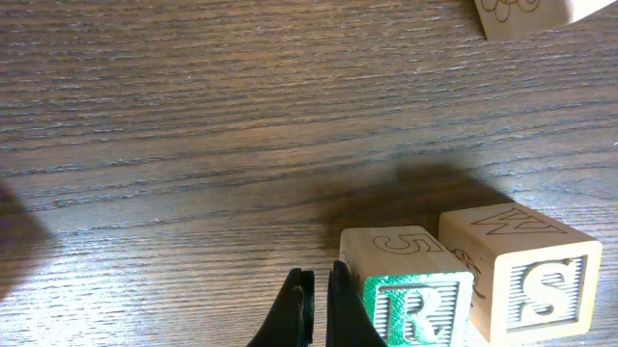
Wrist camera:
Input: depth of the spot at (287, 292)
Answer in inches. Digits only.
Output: 3.0
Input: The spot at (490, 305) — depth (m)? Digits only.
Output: 0.088
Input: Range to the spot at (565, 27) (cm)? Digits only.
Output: 10.3
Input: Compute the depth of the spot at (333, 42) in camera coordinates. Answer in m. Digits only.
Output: 0.098
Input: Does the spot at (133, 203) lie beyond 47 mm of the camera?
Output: yes
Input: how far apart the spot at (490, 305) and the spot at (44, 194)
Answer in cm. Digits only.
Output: 14.2
